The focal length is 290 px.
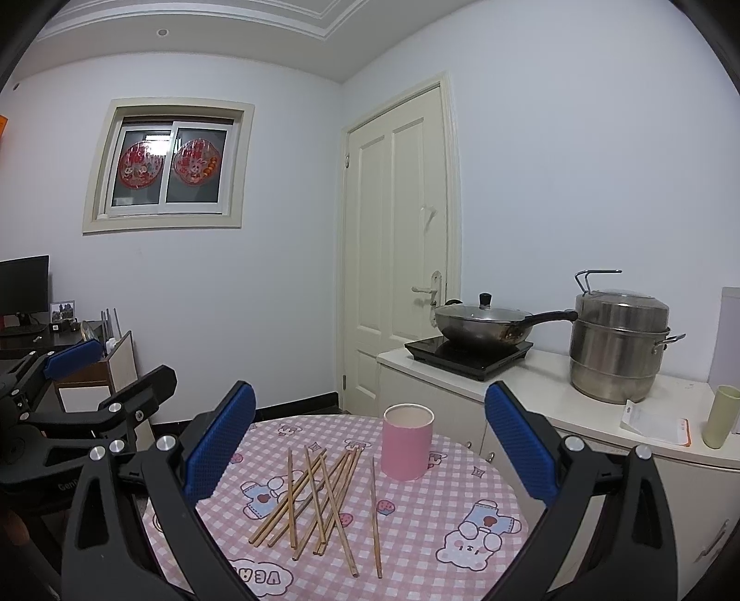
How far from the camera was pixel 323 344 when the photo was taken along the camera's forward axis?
6.412 ft

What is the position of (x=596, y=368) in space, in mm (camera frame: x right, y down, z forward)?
(508, 148, 474)

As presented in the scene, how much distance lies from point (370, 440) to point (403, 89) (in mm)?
1736

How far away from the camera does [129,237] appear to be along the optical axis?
115.5cm

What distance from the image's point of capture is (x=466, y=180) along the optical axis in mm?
1103

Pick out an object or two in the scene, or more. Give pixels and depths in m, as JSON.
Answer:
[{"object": "round checked table", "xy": [431, 531], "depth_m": 0.281}, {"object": "upright pink cup", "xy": [407, 441], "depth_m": 0.386}]

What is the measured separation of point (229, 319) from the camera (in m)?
1.563

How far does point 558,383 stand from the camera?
595mm

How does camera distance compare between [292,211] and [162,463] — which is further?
[292,211]

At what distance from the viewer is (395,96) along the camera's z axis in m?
1.363

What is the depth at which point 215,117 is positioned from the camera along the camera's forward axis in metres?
1.398

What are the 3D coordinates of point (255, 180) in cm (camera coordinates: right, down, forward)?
(-69.8, -75.7, 156.5)

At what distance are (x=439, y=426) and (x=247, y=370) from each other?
4.476 feet

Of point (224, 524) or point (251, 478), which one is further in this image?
point (251, 478)

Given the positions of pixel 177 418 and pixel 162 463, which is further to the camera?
pixel 177 418

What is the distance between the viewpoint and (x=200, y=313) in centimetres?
145.3

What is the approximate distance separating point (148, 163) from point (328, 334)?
5.570 feet

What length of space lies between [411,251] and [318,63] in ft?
5.275
